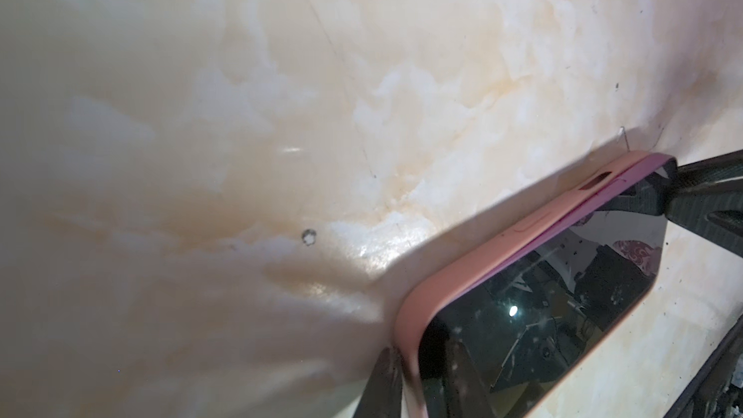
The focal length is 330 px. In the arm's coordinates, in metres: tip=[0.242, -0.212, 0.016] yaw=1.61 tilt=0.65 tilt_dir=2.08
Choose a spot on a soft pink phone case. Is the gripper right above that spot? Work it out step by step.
Soft pink phone case: at (453, 281)
Going straight down, the gripper lands at: (417, 370)
Error right in the image ≈ 0.012 m
Error up in the image ≈ 0.022 m
Image right, in the arm's axes = (cos(yaw), sin(yaw)) = (cos(1.61), sin(1.61)) = (-0.039, 0.999)
Image up, in the arm's axes = (-sin(yaw), cos(yaw)) = (-0.999, -0.039)
Move = error right × image right + error up × image up = 0.012 × (-0.039, 0.999) + 0.022 × (-0.999, -0.039) = (-0.022, 0.011) m
New position = tip + move = (0.242, -0.212) + (-0.022, 0.011) = (0.220, -0.201) m
Length of the move = √((-0.022)² + 0.011²) = 0.025 m
Lined up (within 0.02 m)? 0.025 ≥ 0.02, so no
